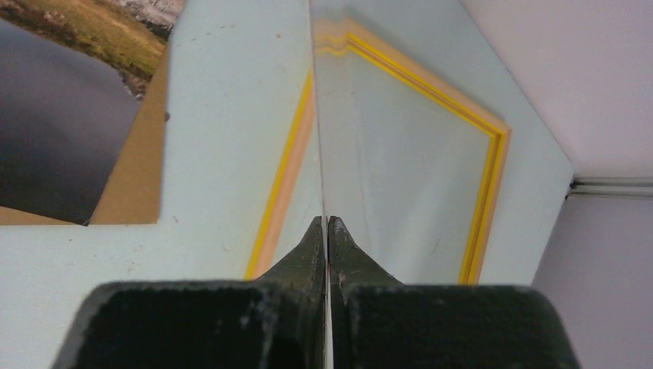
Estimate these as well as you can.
> What depth does the camera see the point at (95, 79) at?
26.9 cm
> Roughly how far is the point at (187, 221) from the point at (626, 38) in the actual scene?
55.2 cm
> How far away does the point at (534, 285) sit from the point where this was shot?
64.2 cm
> Is the point at (172, 216) farther from the camera than the point at (626, 38), or is it the other way around?
the point at (626, 38)
> what's the gap in depth from the point at (187, 221) to the point at (614, 157)
26.7 cm
